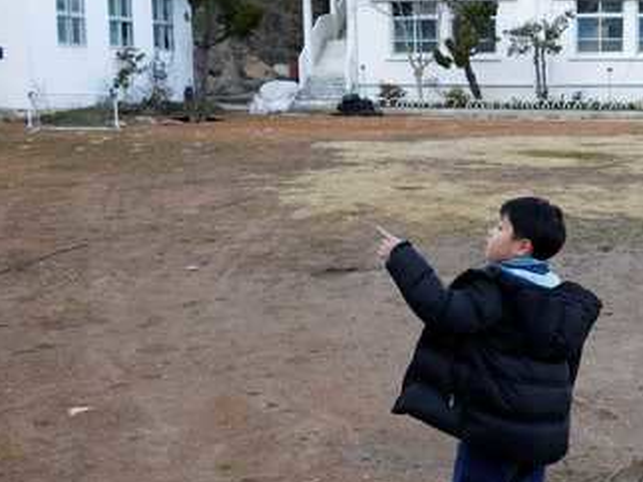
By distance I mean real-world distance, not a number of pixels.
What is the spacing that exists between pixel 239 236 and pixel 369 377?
4404 mm

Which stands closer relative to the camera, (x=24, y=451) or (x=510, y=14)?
(x=24, y=451)

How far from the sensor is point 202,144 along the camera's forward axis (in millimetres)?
19468

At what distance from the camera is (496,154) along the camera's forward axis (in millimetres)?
17310

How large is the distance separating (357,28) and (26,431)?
2792 centimetres

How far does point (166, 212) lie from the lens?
11319 millimetres

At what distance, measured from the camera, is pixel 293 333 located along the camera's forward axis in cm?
648

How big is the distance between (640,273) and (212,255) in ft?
10.7

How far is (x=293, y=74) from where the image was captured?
117ft

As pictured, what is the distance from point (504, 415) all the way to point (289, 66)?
33.7m

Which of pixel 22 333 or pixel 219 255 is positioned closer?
pixel 22 333

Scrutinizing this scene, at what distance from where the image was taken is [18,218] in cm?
1105

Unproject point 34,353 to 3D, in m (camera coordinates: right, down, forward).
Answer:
(-1.51, 0.60, 6.23)

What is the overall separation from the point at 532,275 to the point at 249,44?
3501 centimetres

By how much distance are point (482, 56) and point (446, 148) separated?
13.3 metres

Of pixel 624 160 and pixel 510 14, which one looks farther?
pixel 510 14

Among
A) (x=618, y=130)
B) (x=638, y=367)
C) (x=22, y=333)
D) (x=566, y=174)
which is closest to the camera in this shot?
(x=638, y=367)

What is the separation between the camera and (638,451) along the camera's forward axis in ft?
14.5

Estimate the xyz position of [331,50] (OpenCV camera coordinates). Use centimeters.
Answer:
(31, -554, 3315)

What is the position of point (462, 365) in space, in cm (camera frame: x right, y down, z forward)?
(36, 32, 291)

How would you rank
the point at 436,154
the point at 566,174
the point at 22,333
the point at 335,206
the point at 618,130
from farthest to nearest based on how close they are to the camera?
the point at 618,130 > the point at 436,154 > the point at 566,174 > the point at 335,206 > the point at 22,333

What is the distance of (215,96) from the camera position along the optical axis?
112ft

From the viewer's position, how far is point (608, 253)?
8.56 metres
